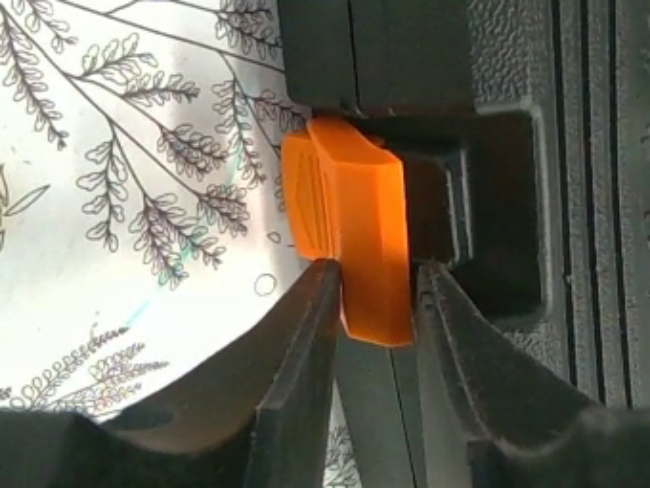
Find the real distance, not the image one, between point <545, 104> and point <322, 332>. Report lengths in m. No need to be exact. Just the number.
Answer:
0.06
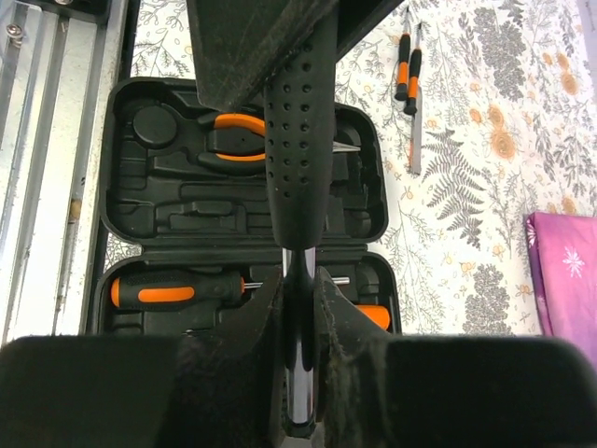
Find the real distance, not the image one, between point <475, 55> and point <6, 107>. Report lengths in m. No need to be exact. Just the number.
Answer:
0.55
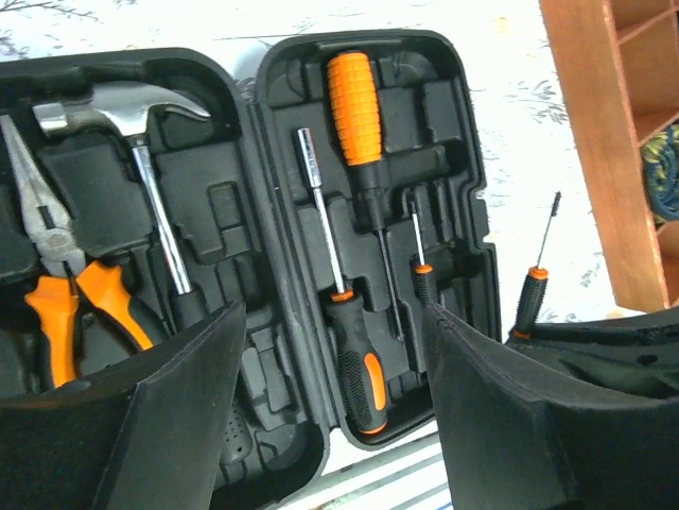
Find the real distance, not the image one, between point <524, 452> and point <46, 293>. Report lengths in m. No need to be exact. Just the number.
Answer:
0.20
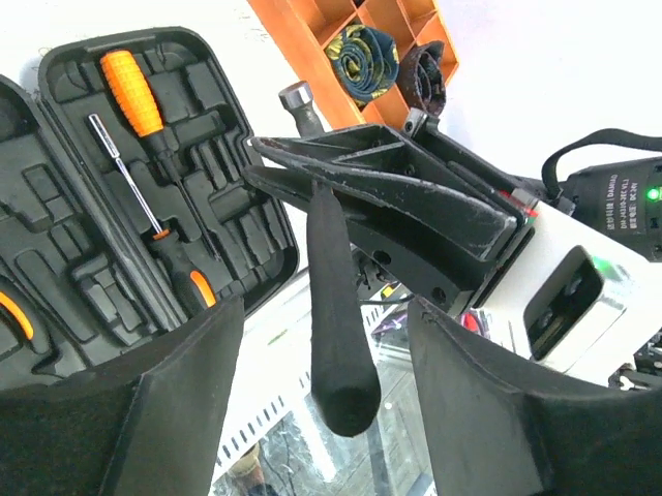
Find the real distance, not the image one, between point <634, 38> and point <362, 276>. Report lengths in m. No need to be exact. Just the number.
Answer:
0.47
